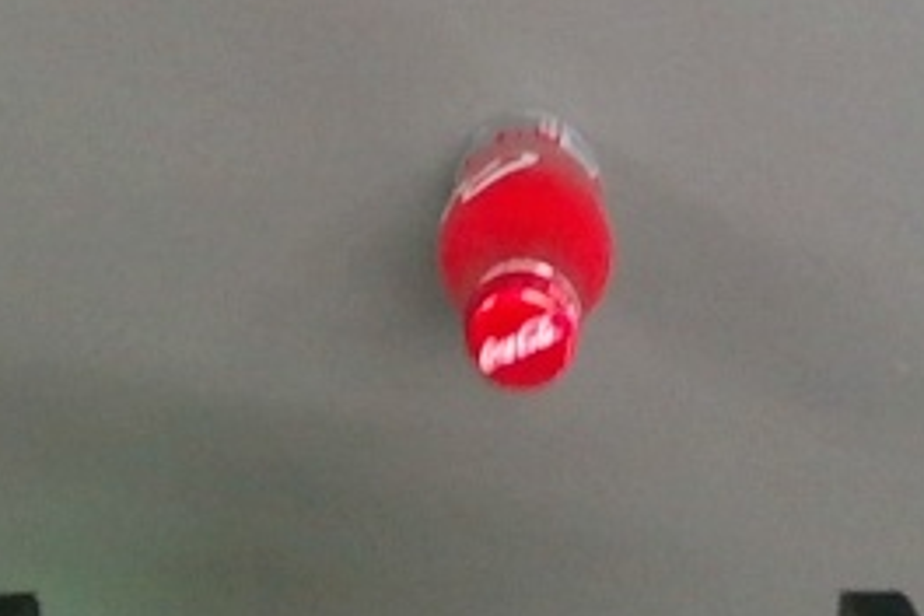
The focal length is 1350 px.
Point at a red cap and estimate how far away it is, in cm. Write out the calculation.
Pixel: (519, 320)
Edges: (525, 267), (525, 386)
Size in pixels = 386 - 267 = 119 px
True size ≈ 2.9 cm
Distance from the camera = focal length * true size / size in pixels = 1350 * 2.9 / 119 = 32.9 cm
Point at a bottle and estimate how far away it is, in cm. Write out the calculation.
Pixel: (530, 250)
Edges: (439, 252), (610, 252)
Size in pixels = 610 - 439 = 171 px
True size ≈ 5.0 cm
Distance from the camera = focal length * true size / size in pixels = 1350 * 5.0 / 171 = 39.5 cm
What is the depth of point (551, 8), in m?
0.498
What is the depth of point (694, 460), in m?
0.532
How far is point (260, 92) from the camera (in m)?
0.503
